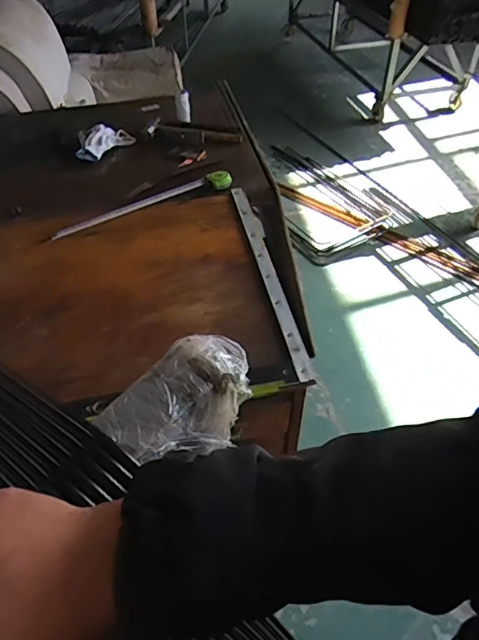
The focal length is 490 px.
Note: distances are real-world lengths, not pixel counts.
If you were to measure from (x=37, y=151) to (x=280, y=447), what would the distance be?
113.0 cm

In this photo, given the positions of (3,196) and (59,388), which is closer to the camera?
(59,388)

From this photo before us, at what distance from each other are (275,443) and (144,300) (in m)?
0.42

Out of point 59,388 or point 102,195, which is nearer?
point 59,388

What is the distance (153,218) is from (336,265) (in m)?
1.26

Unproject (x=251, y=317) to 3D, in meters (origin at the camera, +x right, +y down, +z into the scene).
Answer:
(0.025, -0.005, 0.988)

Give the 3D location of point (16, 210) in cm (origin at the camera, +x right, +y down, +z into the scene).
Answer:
(-58.2, -28.5, 127.1)

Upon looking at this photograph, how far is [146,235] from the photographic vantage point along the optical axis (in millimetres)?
1182

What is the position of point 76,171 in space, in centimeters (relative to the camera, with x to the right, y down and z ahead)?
(-47.1, -42.8, 140.8)

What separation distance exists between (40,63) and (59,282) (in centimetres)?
137.3

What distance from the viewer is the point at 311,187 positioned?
2.64m

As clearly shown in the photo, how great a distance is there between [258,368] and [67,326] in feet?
1.33

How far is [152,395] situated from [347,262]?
195.3cm

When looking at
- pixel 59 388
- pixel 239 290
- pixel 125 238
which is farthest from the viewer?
pixel 125 238

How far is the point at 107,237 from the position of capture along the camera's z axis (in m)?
1.19

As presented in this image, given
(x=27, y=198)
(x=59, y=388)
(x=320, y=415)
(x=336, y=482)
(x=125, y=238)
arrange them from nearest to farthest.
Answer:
(x=336, y=482)
(x=59, y=388)
(x=125, y=238)
(x=27, y=198)
(x=320, y=415)

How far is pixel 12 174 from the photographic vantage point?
4.540ft

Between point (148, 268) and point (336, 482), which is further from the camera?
point (148, 268)

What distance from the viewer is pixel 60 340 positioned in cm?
98.2

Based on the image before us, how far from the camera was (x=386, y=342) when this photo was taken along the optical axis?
1905 millimetres

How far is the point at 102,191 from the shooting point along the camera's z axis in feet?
4.30

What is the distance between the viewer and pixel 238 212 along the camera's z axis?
49.15 inches

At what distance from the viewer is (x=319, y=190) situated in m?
2.64
